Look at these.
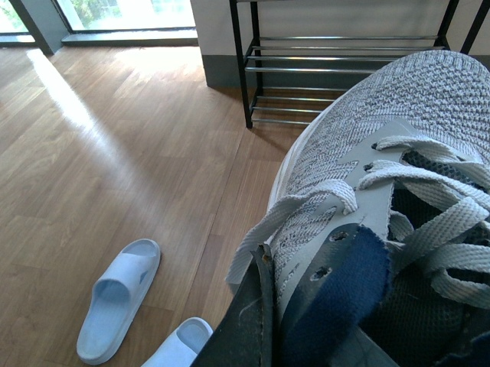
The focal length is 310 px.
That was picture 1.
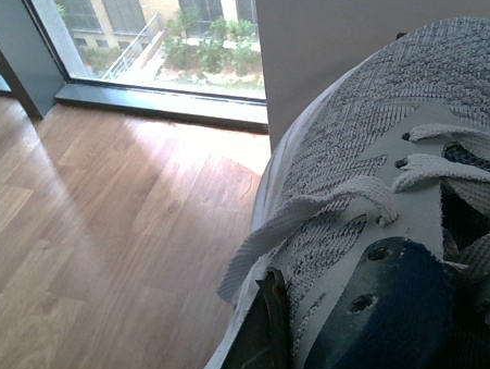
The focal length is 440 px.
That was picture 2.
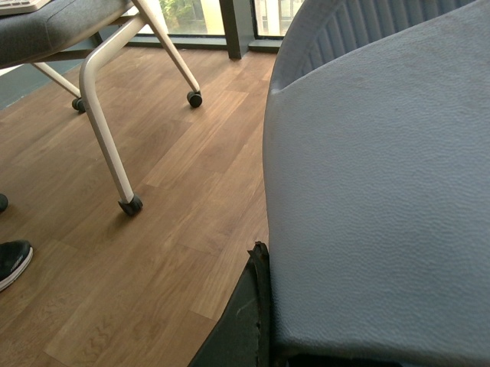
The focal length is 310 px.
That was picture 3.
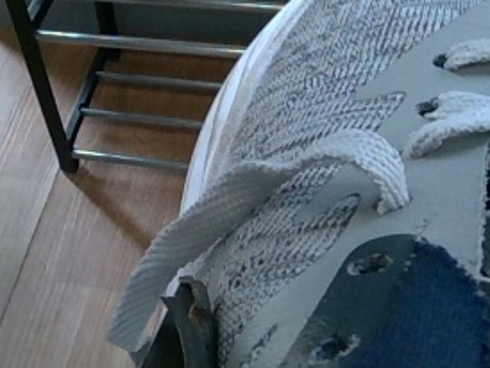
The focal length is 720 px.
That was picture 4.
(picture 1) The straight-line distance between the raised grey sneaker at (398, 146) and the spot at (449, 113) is 4.6cm.
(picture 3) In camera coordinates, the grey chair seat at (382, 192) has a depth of 6.1cm.
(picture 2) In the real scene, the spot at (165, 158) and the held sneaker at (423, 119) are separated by 116.3cm, point to point.
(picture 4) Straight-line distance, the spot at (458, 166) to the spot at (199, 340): 3.8cm.
